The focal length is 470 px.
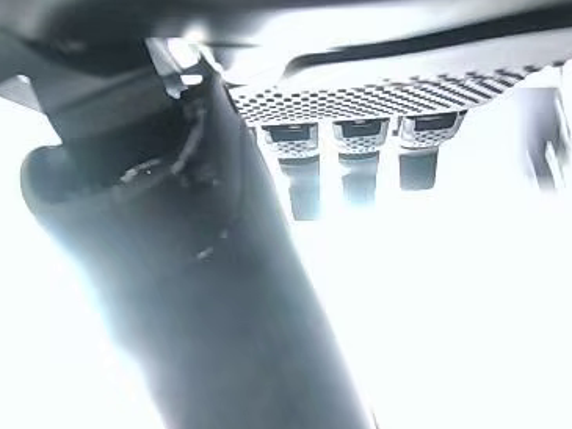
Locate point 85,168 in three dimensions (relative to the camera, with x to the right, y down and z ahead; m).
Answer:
(-0.026, -0.006, 0.062)

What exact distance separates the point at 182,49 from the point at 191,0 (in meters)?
0.011

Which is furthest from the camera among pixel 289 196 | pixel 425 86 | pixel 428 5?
pixel 289 196

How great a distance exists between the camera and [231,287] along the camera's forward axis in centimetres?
6.7

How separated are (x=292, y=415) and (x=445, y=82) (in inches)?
2.32

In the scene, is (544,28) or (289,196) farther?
(289,196)

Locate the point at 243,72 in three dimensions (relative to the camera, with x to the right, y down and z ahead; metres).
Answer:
(-0.006, -0.019, 0.066)

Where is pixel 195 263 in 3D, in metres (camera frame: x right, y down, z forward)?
(-0.012, 0.007, 0.065)

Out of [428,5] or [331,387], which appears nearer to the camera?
[428,5]

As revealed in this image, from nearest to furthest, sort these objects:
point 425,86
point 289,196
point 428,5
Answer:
point 428,5 < point 425,86 < point 289,196

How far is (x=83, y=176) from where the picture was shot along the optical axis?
0.204 ft

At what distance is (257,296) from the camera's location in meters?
0.069

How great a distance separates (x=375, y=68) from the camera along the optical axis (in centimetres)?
6.6

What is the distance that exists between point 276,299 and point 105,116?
0.034 meters

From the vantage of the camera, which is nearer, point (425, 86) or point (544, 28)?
point (544, 28)

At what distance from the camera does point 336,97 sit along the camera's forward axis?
0.266 feet

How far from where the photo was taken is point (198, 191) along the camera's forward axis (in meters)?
0.061

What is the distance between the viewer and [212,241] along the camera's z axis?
64 mm

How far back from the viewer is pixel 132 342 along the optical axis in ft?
0.223

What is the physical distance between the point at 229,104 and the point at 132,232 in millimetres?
22

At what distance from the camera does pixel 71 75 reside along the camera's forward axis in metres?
0.058
